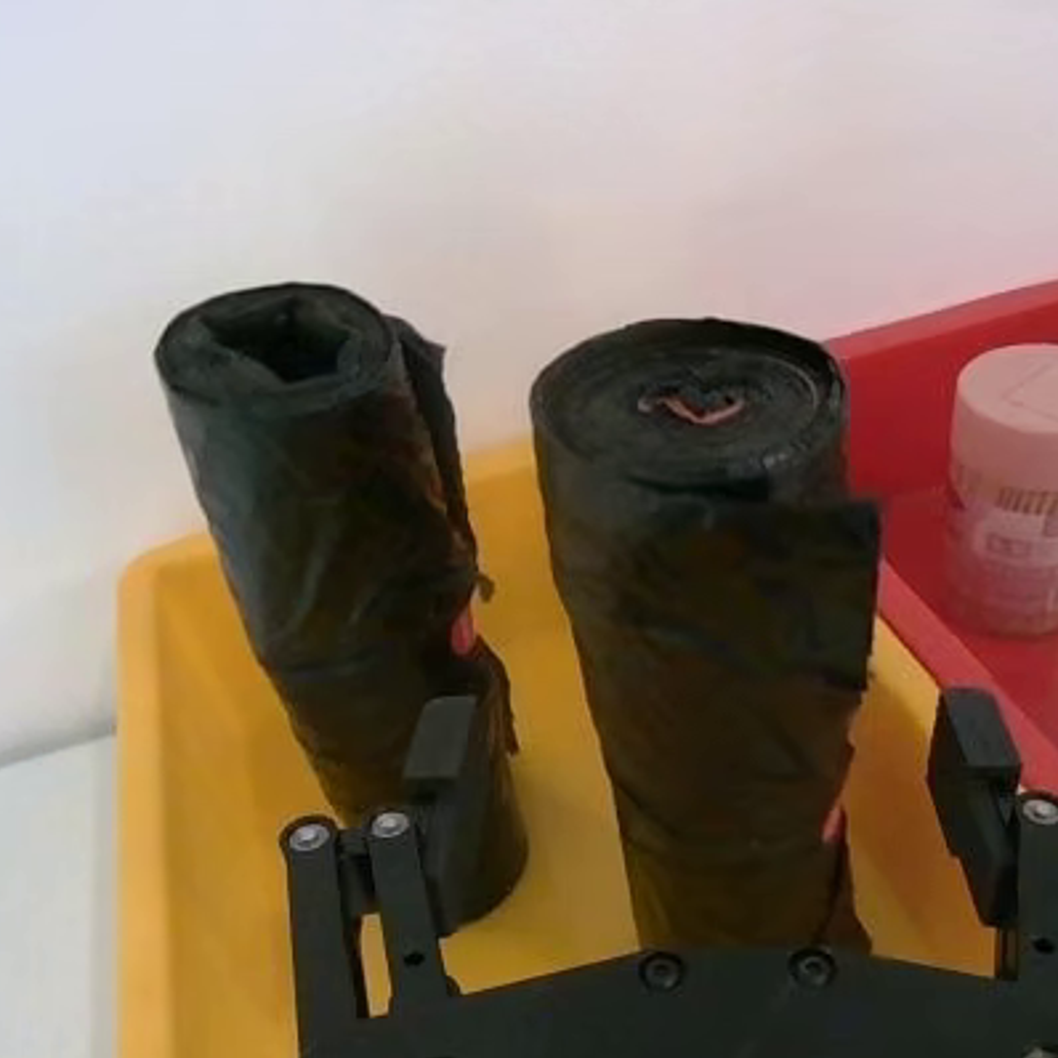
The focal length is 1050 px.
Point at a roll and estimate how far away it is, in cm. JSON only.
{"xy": [304, 397], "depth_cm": 18.0}
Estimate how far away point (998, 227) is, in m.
0.37
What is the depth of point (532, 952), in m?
0.28
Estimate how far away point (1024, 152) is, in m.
0.36
